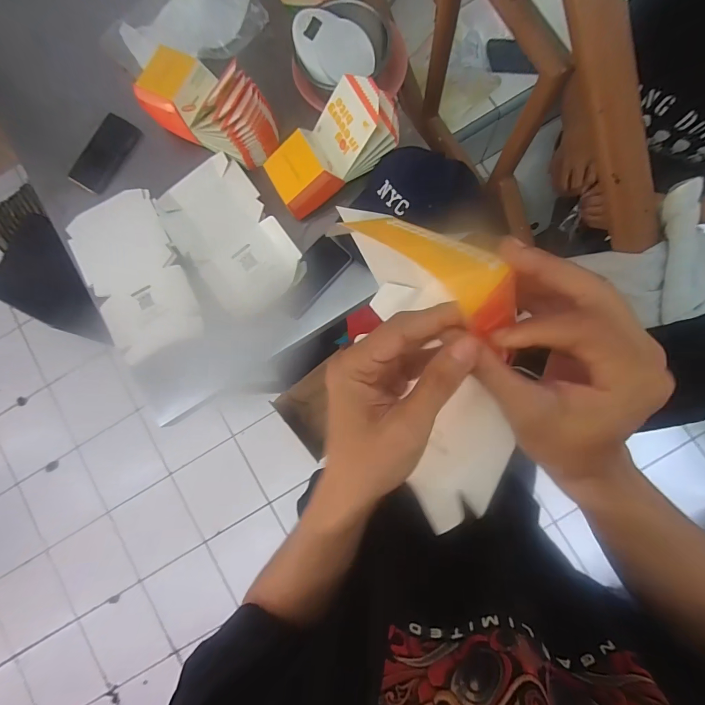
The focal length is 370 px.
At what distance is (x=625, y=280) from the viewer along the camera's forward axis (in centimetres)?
44.7

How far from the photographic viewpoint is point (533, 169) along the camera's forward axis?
2.838 feet

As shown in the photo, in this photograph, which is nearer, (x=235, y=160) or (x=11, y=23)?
(x=235, y=160)

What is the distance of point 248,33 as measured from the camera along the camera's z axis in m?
0.717

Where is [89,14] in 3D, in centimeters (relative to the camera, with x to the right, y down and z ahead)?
(-54.7, -70.3, 76.3)

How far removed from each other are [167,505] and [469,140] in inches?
65.41

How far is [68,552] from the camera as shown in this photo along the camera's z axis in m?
1.421

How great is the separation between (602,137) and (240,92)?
1.739 ft

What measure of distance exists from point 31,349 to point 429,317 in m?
1.889

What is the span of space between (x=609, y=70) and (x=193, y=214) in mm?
647

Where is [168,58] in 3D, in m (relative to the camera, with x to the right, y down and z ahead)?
(-0.326, -0.520, 0.650)

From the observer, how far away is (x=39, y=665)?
4.543ft

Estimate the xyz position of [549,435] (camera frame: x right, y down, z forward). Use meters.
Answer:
(0.113, 0.048, 0.211)

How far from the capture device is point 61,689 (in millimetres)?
1399

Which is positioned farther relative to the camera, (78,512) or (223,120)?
(78,512)

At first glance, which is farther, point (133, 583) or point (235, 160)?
point (133, 583)

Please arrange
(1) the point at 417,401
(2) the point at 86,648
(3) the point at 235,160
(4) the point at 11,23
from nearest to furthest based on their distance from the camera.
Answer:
(1) the point at 417,401, (3) the point at 235,160, (4) the point at 11,23, (2) the point at 86,648

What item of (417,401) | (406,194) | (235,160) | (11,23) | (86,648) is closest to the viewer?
(417,401)

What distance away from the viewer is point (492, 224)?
0.667 metres

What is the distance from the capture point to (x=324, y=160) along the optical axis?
2.053ft

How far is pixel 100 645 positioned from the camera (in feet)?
4.639

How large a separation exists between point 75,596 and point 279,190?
1713 mm

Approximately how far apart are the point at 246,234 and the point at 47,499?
1.493 metres
